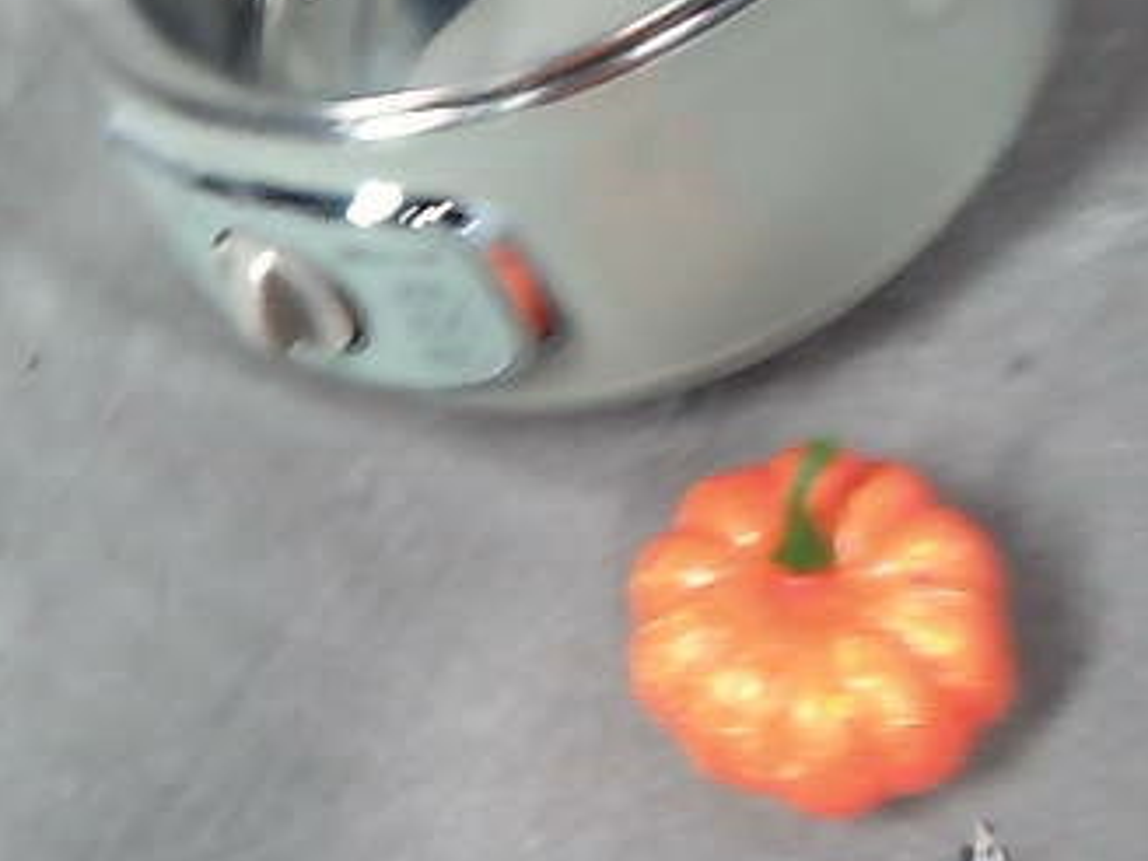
From the camera's view, which of right or left makes the statement 'the knob lies to the ___ of the orange pumpkin' true?
left
Suppose a robot drags the knob a little to the right. Relative to the image, is that away from the centre or toward the centre?
toward the centre
If the camera can't move and both are equally far away, which of the knob or the orange pumpkin would need a more telephoto setting to fill the picture?
the knob
If one were laid flat on top of the other, which could completely hide the other from above, the knob or the orange pumpkin?
the orange pumpkin
If this photo were rotated 180 degrees, which would then sit nearer the bottom edge, the knob or the orange pumpkin?
the knob
